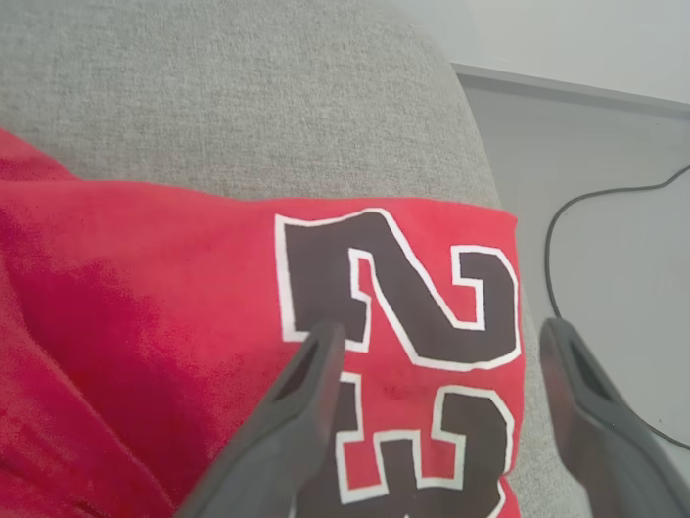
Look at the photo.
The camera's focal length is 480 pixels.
<question>From the camera, how far is the pale floor at [667, 311]? Report lengths in mm.</question>
<answer>693mm</answer>
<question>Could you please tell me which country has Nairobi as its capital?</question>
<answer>Kenya</answer>
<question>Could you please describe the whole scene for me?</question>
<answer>A red cloth with large black characters outlined in white lies on a grey, fabric-covered surface with a rounded edge. Two dark, blurry gripper fingers reach in from the bottom of the view. To the right is a plain pale grey area with a thin dark cable curving across it.</answer>
<question>What's the length of the vector from the surface at [575, 110] to the pale floor at [667, 311]? Report lengths in mm.</question>
<answer>387mm</answer>
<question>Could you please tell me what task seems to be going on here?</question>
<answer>Possibly handling or folding fabric</answer>
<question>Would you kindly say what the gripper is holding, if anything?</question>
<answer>Nothing clearly; its jaws are open</answer>
